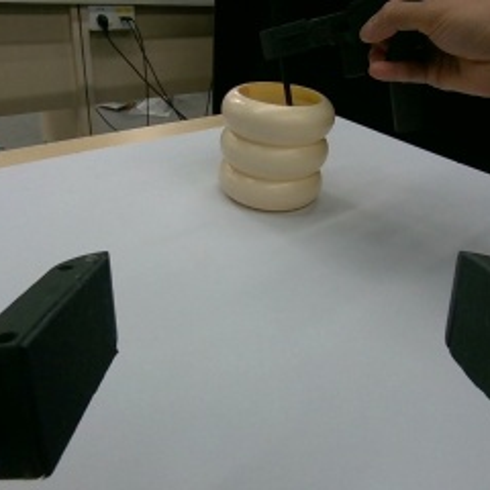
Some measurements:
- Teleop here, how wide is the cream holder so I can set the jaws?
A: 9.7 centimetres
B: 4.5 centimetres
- A
